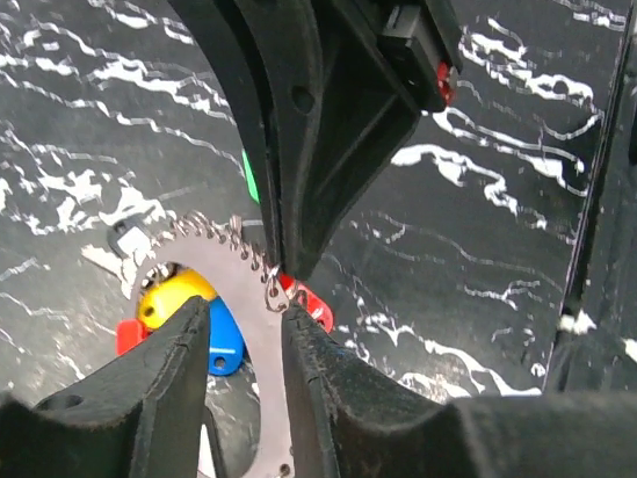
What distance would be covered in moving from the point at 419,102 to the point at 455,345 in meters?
0.130

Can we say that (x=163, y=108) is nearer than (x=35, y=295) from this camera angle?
No

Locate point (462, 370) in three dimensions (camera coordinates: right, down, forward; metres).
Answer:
(0.070, 0.065, 0.256)

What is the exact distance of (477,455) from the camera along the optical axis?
3.2 centimetres

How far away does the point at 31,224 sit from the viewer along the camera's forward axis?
0.271 metres

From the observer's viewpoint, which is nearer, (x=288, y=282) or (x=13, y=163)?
(x=288, y=282)

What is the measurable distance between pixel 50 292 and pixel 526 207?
276mm

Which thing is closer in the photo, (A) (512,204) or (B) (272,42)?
(B) (272,42)

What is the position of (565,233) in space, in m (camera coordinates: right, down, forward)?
(0.140, -0.003, 0.308)

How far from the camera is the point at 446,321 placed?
26.9cm

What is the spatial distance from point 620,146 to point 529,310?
14.6cm

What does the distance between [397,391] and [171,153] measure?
0.865 feet

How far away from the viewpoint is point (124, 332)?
234 millimetres

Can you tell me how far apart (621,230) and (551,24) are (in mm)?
187

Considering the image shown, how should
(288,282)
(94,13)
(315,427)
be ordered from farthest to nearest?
(94,13) → (288,282) → (315,427)

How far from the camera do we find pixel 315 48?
13.6 centimetres

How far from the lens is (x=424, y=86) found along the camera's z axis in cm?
17.9

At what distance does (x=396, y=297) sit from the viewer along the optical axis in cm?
27.3

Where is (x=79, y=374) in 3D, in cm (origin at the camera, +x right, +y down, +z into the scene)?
(-11.7, 6.6, 23.1)

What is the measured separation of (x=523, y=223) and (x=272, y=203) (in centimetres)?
18.4

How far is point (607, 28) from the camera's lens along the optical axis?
0.416 m

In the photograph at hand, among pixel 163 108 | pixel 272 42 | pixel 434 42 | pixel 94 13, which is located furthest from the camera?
pixel 94 13

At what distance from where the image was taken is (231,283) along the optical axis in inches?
8.23
